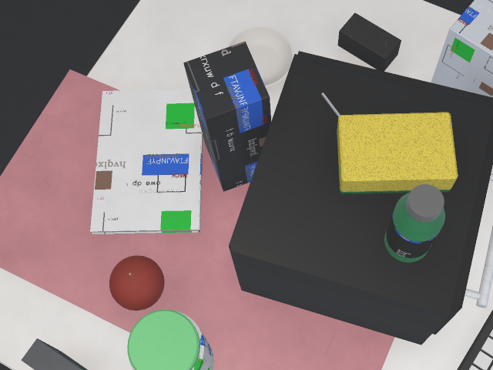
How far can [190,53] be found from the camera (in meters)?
1.004

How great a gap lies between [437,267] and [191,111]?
40.5cm

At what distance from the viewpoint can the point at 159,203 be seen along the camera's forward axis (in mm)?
906

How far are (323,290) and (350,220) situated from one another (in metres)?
0.082

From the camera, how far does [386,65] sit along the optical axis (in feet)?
3.161

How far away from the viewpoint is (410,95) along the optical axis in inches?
30.36

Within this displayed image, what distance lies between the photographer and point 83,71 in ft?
6.252

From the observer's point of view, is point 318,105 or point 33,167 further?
point 33,167

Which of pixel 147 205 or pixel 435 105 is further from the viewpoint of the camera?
pixel 147 205

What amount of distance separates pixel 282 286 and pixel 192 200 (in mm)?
186

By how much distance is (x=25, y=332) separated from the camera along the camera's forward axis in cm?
86.8

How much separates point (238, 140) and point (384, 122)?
170 mm

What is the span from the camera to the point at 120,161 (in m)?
0.932

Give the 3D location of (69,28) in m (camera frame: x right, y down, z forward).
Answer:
(-0.484, -0.429, 1.961)

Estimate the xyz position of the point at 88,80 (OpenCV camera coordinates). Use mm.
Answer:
(-220, -145, 994)

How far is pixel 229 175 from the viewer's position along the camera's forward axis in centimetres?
87.9

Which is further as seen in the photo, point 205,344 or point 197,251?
point 197,251
